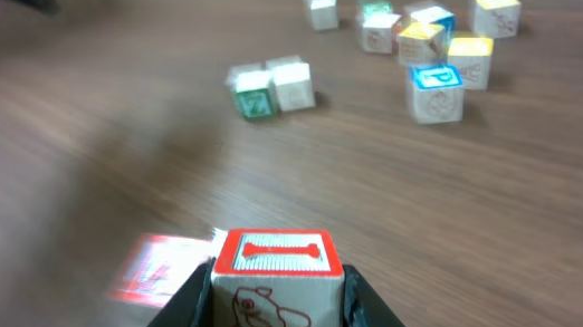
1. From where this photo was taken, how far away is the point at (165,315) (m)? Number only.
0.066
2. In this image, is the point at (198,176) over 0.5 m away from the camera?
no
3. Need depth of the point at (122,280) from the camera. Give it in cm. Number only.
21.8
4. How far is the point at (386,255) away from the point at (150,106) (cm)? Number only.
29.8
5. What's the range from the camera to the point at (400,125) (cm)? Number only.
27.6
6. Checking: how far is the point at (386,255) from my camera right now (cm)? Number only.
19.6
